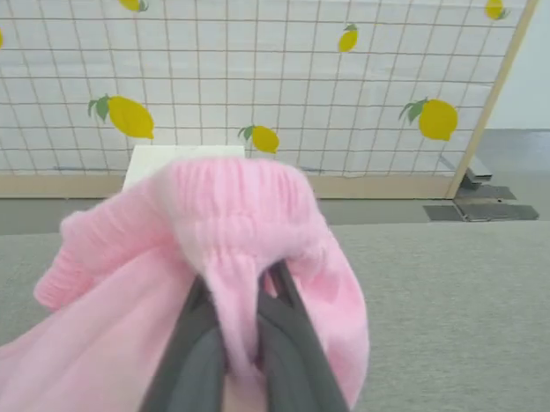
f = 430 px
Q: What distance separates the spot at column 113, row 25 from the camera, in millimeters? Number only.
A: 668
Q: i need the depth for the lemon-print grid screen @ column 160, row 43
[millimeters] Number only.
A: 700
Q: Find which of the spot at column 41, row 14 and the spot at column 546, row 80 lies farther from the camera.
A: spot at column 546, row 80
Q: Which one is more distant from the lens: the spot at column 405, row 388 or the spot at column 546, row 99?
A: spot at column 546, row 99
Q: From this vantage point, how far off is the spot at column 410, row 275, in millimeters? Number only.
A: 339
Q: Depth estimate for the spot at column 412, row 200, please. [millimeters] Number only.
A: 994
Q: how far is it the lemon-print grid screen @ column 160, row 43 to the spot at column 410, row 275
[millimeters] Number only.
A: 565
